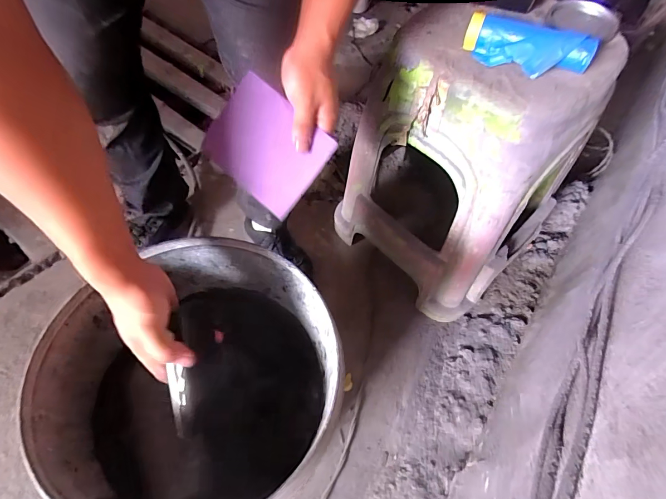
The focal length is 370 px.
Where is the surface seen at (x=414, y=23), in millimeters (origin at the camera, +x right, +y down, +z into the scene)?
(119, -330, 544)

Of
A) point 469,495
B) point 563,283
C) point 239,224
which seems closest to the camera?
point 469,495

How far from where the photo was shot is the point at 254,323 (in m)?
0.578

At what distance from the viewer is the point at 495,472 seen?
52.5 cm

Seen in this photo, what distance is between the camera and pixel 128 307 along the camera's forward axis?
0.350 m

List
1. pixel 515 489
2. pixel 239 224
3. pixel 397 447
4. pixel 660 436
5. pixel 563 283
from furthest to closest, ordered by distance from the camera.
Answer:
pixel 239 224
pixel 563 283
pixel 397 447
pixel 515 489
pixel 660 436

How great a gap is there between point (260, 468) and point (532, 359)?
0.491m

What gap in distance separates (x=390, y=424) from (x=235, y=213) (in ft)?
1.979

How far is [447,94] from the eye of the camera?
49.5 centimetres

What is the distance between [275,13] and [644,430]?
0.621 m

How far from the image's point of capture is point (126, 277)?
352mm

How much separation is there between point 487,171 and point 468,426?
463 millimetres

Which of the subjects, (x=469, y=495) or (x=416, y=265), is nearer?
(x=469, y=495)

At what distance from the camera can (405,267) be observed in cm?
78.5

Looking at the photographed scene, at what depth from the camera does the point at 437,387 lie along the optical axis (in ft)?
2.441

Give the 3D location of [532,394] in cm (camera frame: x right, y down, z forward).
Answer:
(30.8, 22.4, 57.9)

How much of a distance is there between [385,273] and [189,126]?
27.71 inches

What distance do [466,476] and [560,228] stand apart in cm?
64.8

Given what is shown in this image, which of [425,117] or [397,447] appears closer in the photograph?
[425,117]

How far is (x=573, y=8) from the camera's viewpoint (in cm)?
54.4

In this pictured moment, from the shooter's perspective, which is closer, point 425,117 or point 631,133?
point 425,117

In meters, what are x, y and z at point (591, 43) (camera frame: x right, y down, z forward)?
(0.319, -0.255, 0.458)

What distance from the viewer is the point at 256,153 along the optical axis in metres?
0.446
